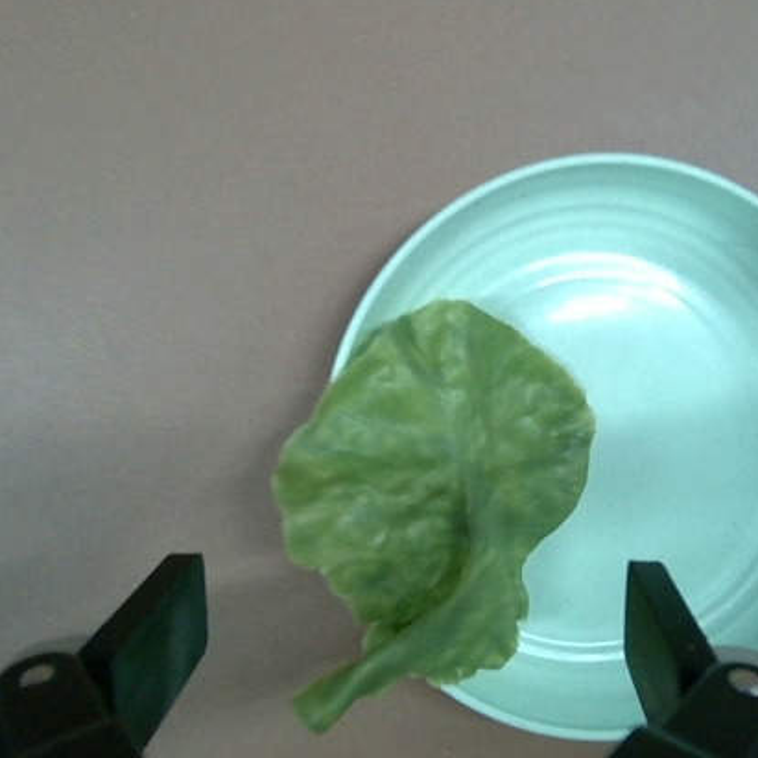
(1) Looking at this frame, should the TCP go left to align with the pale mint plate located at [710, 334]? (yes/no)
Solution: No.
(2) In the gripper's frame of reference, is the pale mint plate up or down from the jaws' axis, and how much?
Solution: Up 1.9 inches.
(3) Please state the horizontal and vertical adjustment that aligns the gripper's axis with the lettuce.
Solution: Right 0.1 inches; up 0.5 inches.
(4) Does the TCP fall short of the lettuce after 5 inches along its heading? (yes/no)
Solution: No.
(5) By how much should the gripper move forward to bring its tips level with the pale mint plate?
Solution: About 4.3 inches.
